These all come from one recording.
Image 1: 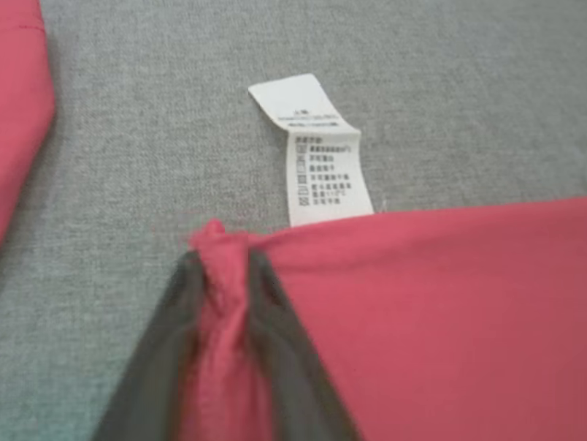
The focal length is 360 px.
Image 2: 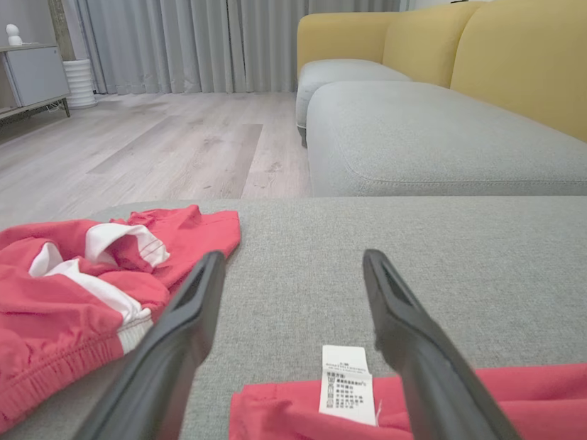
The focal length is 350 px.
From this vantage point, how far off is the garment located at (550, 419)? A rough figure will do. 147 millimeters
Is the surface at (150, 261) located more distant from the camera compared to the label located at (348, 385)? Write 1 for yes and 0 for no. 1
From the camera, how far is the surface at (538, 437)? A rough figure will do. 145 millimeters
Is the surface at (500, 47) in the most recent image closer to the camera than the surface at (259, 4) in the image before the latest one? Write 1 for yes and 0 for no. 0
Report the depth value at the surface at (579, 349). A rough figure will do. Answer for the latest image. 198 millimeters
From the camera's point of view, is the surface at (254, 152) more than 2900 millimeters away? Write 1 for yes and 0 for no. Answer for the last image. 0
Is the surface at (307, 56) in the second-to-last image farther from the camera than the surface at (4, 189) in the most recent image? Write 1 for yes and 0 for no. 0
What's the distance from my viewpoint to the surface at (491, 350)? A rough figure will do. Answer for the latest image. 201 millimeters
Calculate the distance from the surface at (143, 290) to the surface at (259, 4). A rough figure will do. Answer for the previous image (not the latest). 125 millimeters
